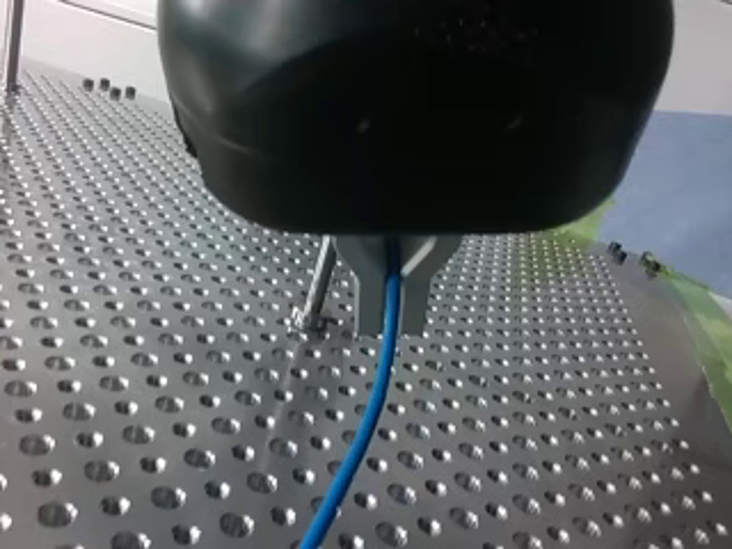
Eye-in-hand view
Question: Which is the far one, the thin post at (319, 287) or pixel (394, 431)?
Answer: the thin post at (319, 287)

